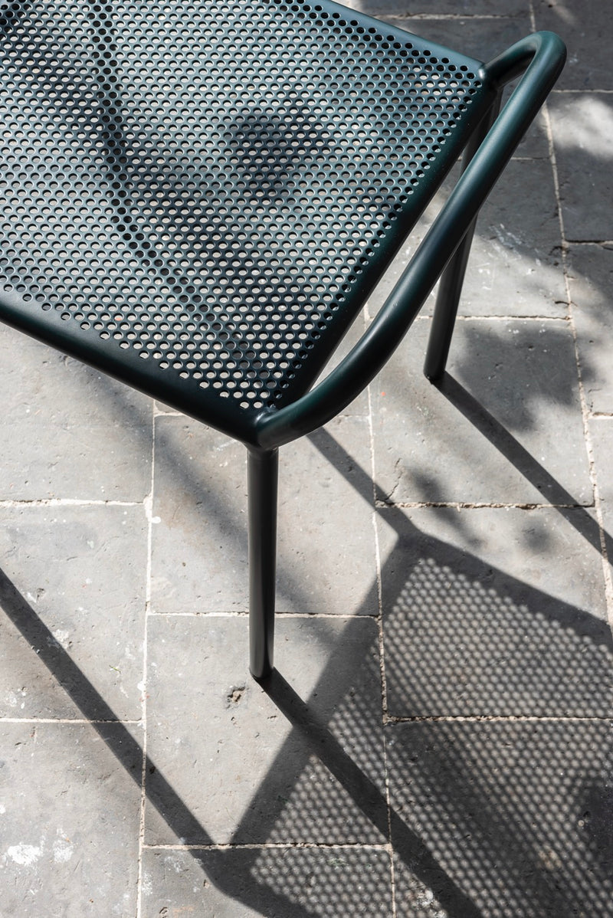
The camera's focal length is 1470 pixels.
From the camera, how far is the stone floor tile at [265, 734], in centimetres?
156.1 cm

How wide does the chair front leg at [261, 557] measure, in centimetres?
2.4 cm

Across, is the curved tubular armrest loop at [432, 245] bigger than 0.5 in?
yes

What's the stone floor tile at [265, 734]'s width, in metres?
0.251 m

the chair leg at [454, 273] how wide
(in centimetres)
2.2 cm

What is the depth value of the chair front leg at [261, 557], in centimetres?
137.5 cm

